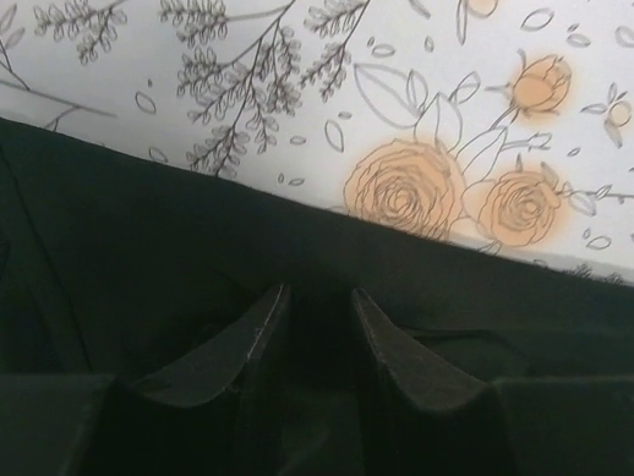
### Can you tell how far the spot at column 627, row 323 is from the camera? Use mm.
The spot at column 627, row 323 is at a depth of 171 mm.

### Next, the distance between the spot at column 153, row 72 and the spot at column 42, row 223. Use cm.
The vector from the spot at column 153, row 72 to the spot at column 42, row 223 has a length of 5.5 cm.

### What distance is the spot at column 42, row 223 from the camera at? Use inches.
Looking through the camera, the spot at column 42, row 223 is about 5.6 in away.

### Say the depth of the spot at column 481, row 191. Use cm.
The depth of the spot at column 481, row 191 is 15.7 cm.

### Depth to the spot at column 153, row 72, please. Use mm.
The distance from the camera to the spot at column 153, row 72 is 138 mm.

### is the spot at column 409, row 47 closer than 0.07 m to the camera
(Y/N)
N

